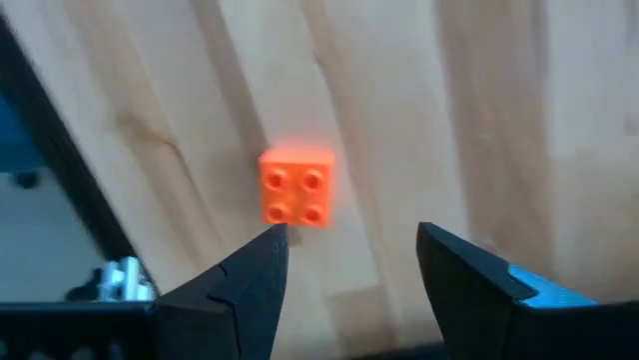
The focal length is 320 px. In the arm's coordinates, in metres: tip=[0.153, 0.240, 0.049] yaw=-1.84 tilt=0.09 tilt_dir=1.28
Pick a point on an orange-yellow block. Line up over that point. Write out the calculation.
Orange-yellow block: at (298, 187)
Spot straight below the gripper: (357, 175)
Gap right in the image ~ -0.027 m
Gap up in the image ~ 0.001 m
Image right, in the arm's axes = (cos(yaw), sin(yaw)) = (cos(-1.84), sin(-1.84)) = (-0.266, -0.964)
Image up, in the arm's axes = (-sin(yaw), cos(yaw)) = (0.964, -0.266)
Move = gap right * image right + gap up * image up = -0.027 * (-0.266, -0.964) + 0.001 * (0.964, -0.266) = (0.008, 0.026) m
New position = tip + move = (0.153, 0.240) + (0.008, 0.026) = (0.161, 0.266) m
Distance to move = sqrt(0.008**2 + 0.026**2) = 0.027 m
Lined up before moving (within 0.02 m)? 0.027 >= 0.02, so no
